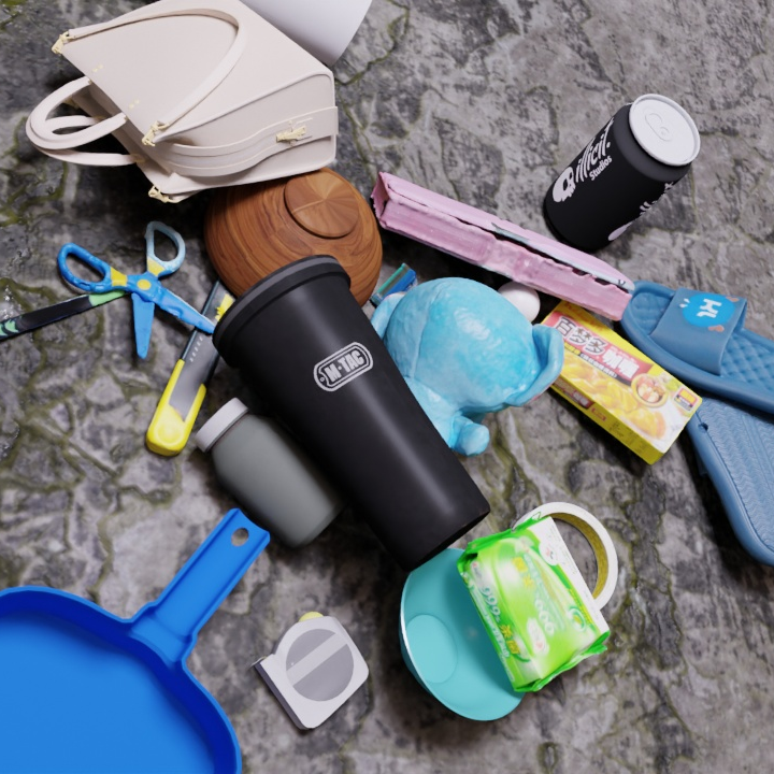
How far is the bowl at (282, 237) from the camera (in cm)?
77.1
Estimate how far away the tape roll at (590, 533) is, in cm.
79.0
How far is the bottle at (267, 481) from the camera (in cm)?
69.6
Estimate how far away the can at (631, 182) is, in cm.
89.0
